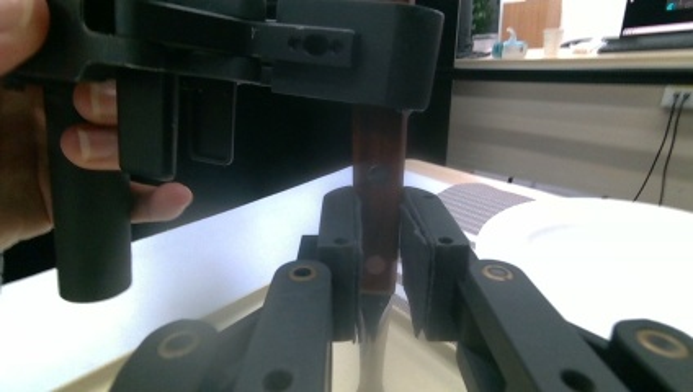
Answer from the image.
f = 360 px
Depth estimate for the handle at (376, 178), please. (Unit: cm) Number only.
8.6
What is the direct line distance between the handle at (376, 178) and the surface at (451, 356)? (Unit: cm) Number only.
18.5
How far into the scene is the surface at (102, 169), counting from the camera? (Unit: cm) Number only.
14.4
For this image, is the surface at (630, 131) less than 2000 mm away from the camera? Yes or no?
yes
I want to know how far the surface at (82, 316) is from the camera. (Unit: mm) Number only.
310
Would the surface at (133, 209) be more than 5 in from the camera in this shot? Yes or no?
yes
